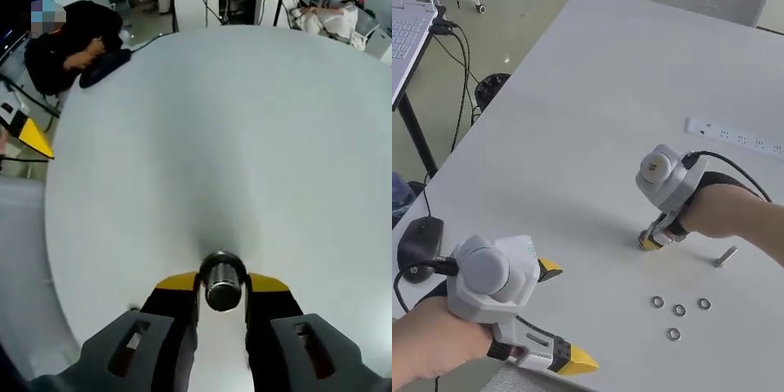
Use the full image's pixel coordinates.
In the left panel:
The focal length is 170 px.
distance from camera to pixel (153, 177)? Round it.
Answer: 17 cm from the camera.
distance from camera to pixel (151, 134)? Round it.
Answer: 18 cm from the camera.
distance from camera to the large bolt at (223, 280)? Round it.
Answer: 8 cm from the camera.
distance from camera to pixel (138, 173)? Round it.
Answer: 17 cm from the camera.
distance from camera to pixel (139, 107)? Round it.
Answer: 19 cm from the camera.
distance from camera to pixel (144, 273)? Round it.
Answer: 15 cm from the camera.
